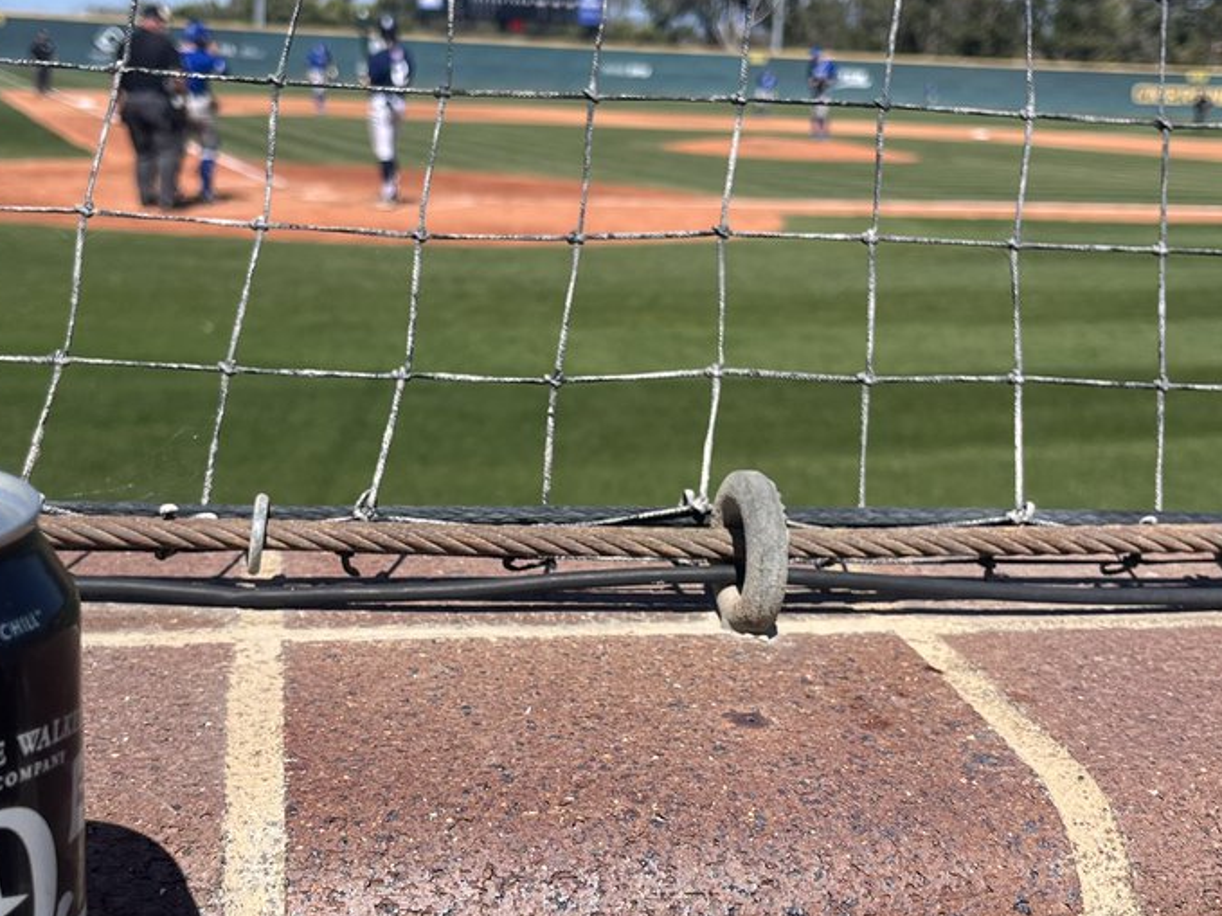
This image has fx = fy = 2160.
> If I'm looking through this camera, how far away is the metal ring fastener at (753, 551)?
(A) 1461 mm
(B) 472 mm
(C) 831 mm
(B) 472 mm
